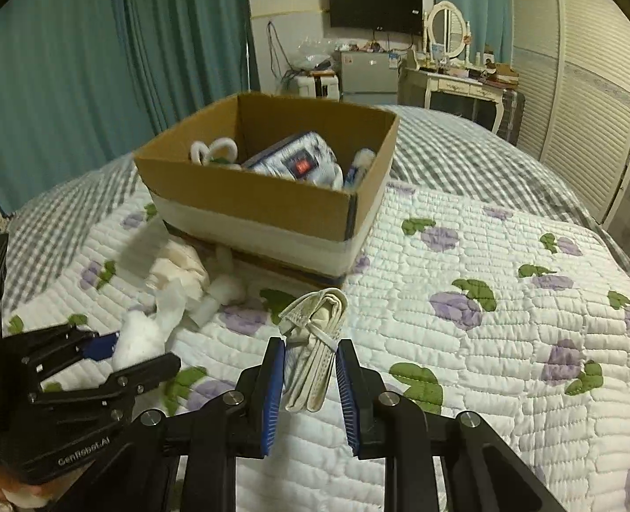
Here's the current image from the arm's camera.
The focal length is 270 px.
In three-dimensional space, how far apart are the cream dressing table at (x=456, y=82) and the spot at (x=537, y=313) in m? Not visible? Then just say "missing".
It comes to 1.989 m.
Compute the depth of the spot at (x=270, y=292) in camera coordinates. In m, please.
0.237 m.
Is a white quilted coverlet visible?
Yes
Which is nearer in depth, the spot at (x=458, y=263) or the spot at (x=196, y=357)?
That's the spot at (x=196, y=357).
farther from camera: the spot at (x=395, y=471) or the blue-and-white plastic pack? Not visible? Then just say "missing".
It would be the blue-and-white plastic pack.
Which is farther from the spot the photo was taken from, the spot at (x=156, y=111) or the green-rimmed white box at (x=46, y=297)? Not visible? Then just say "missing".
missing
